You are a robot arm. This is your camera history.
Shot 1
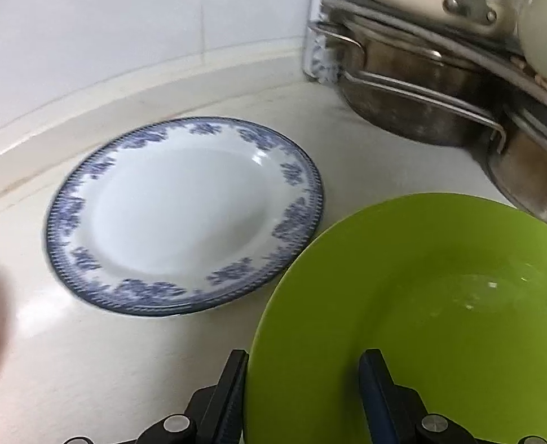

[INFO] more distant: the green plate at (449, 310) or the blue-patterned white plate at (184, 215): The blue-patterned white plate
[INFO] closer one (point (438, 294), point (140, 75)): Point (438, 294)
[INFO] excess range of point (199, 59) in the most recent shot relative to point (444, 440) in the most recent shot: 11.3 in
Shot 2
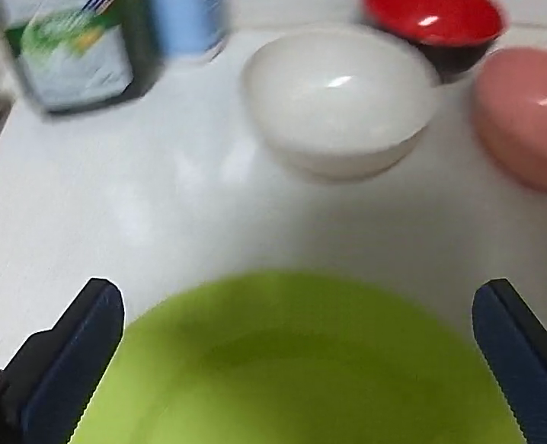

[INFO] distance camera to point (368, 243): 10.8 in
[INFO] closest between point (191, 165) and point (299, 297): Point (299, 297)
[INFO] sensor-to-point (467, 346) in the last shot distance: 8.4 in
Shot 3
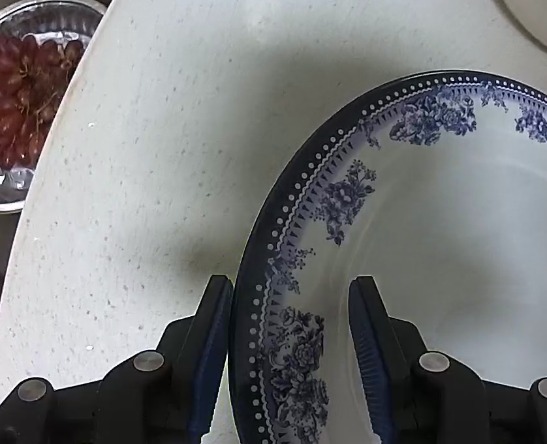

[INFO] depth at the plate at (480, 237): 5.9 in
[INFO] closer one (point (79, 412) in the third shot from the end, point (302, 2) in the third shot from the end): Point (79, 412) in the third shot from the end
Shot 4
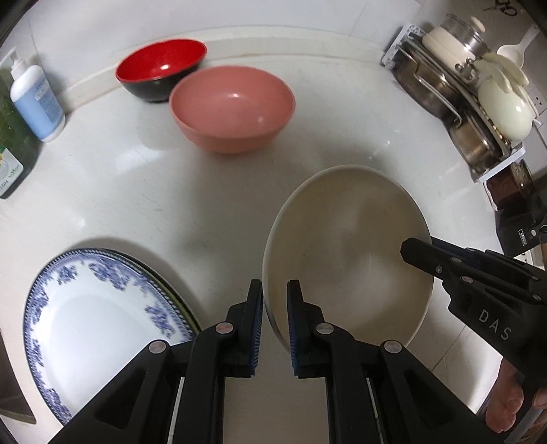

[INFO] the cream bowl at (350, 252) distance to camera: 6.2 in
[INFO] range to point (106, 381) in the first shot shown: 6.4 in
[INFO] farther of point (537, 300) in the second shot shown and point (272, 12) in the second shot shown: Point (272, 12) in the second shot shown
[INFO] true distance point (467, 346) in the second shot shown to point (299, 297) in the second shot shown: 3.5 in
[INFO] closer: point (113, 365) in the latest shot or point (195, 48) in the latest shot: Point (113, 365) in the latest shot
